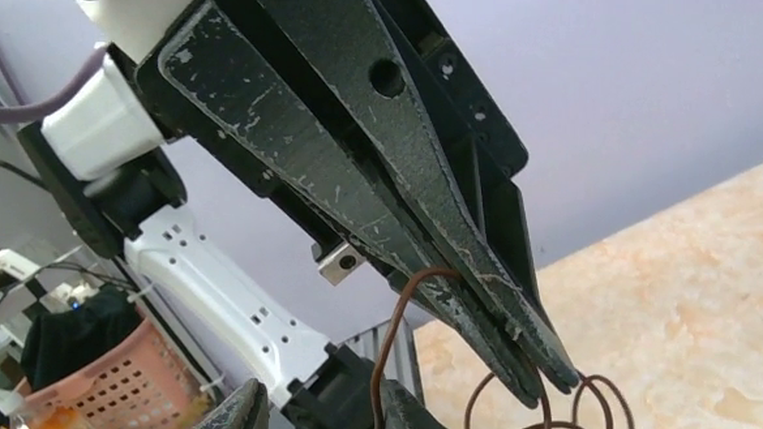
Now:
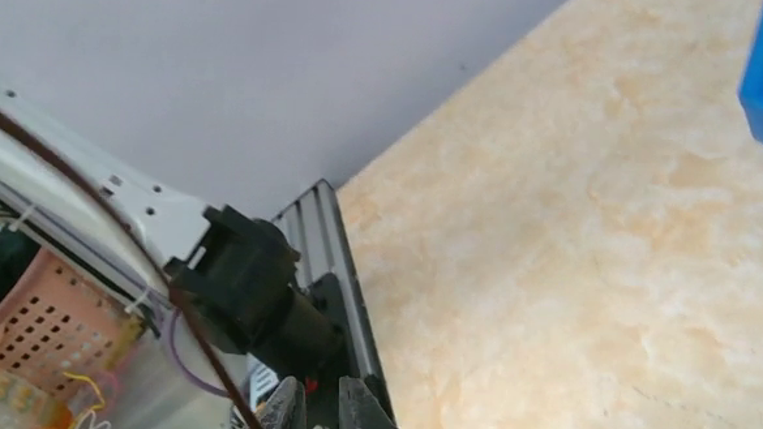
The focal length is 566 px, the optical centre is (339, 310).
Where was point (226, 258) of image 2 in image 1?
[335, 386]
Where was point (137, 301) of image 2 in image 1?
[212, 383]
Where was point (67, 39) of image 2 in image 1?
hidden
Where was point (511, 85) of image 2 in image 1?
[585, 281]
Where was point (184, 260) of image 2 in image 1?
[303, 381]
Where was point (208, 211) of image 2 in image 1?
[328, 346]
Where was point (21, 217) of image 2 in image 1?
[140, 292]
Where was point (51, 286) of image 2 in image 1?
[144, 353]
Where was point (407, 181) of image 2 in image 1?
hidden
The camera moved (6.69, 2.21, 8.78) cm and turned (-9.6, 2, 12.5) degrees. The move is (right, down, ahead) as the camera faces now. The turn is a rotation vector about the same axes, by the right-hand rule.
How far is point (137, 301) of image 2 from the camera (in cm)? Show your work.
Same point in image 1: (212, 383)
Lens distortion: small
Corrected for the turn = (212, 383) rotated by (9.6, -2, -12.5) degrees = (201, 316)
Shift in x = 201 - 137 = 64 px
Pixels from centre = 201 - 339 = -138 px
Depth = (focal length * move right - pixels from centre * move ahead) / shift = (566 * 6.69 - (-138) * 8.78) / 64 = (3786.54 - (-1211.64)) / 64 = 4998.18 / 64 = 78.1 cm
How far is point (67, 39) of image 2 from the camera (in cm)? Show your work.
Same point in image 1: hidden, so can't triangulate
Depth by eye ~ 59.5 cm
